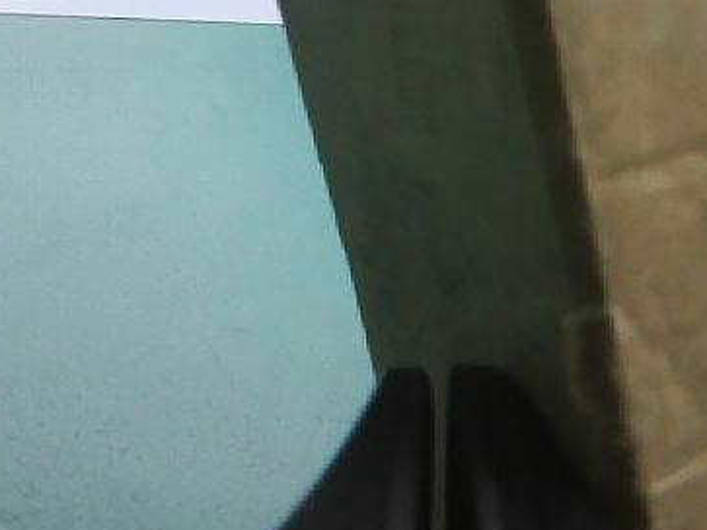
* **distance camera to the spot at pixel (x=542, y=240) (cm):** 9.2
